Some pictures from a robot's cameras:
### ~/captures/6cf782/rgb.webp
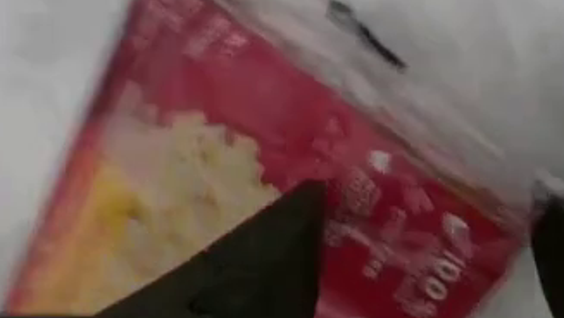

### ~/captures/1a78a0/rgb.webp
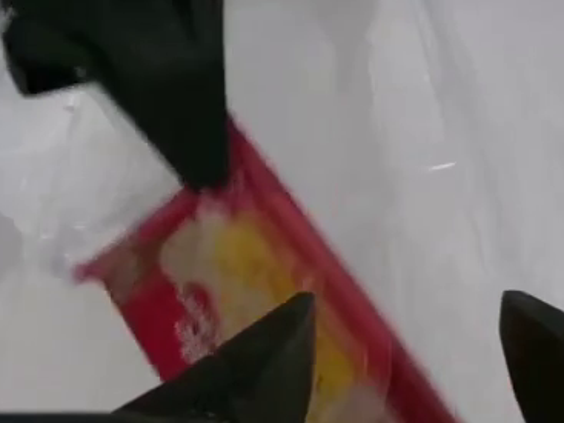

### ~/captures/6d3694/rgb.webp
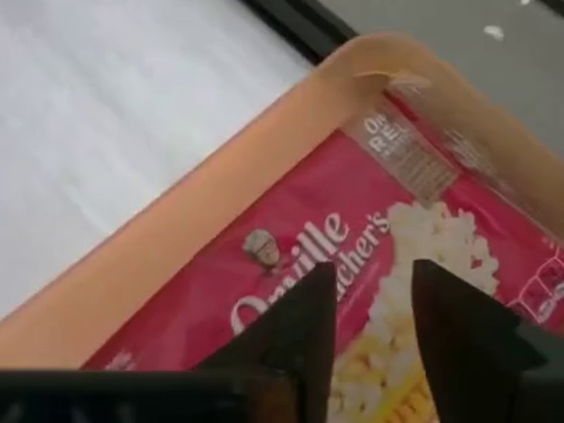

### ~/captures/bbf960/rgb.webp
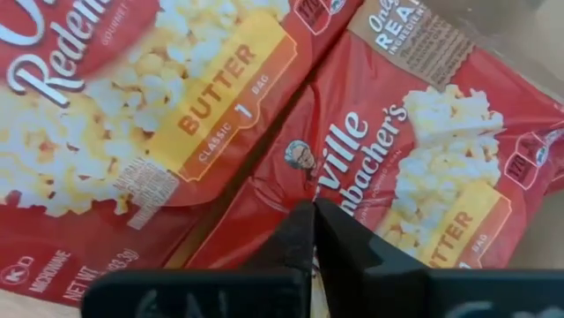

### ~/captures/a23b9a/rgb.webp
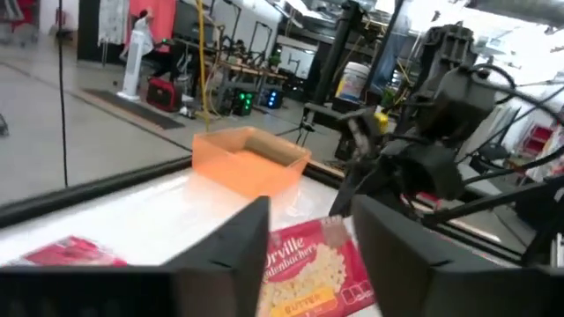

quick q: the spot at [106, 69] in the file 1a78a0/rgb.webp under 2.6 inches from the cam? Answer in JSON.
{"estimate": false}
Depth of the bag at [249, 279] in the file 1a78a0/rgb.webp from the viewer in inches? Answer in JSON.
{"estimate_in": 6.4}
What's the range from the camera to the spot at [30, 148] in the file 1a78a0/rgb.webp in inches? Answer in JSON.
{"estimate_in": 16.0}
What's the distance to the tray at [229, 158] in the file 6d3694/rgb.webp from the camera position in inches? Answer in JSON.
{"estimate_in": 5.8}
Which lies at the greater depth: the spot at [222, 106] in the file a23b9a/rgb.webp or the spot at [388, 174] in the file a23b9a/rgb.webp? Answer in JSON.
{"estimate": "spot at [222, 106] in the file a23b9a/rgb.webp"}
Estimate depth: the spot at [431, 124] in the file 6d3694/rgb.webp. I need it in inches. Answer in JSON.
{"estimate_in": 6.2}
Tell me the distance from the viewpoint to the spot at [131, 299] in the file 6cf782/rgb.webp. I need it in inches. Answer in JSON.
{"estimate_in": 2.6}
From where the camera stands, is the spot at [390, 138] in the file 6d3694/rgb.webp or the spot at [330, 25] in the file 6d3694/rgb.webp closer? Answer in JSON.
{"estimate": "spot at [390, 138] in the file 6d3694/rgb.webp"}
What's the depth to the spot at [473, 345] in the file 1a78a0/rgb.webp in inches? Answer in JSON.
{"estimate_in": 8.3}
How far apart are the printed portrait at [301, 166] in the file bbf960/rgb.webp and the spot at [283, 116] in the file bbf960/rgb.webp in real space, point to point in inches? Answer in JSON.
{"estimate_in": 0.8}
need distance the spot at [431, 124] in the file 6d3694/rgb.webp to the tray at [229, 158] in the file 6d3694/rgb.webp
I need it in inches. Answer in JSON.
{"estimate_in": 2.9}
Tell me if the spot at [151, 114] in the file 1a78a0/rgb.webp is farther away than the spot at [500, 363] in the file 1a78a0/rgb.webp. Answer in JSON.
{"estimate": false}
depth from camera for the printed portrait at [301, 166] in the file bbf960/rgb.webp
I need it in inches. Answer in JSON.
{"estimate_in": 4.2}
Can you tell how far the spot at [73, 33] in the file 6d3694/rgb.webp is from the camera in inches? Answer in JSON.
{"estimate_in": 9.6}
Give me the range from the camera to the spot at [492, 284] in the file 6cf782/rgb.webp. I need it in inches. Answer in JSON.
{"estimate_in": 3.9}
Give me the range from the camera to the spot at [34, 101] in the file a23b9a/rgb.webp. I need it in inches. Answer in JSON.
{"estimate_in": 114.0}
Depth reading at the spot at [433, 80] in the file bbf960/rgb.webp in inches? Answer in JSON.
{"estimate_in": 4.7}
